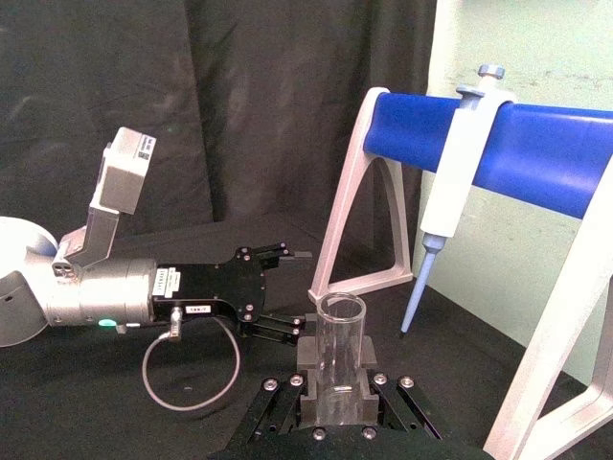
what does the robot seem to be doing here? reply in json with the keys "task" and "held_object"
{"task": "handling lab glassware, maybe placing it or passing it to the other arm", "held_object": "clear glass tube"}
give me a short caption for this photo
two robot grippers beside a hanging pipette
Of the point at (206,284) and the point at (364,116), which is a longer way from the camera?
the point at (364,116)
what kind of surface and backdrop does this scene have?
it's a black surface with a dark curtain behind it and a pale wall on the right.
Please tell me the depth of the tube near (340,359) as seen from the camera. Measure in metres. Roughly is fine.
0.14 m
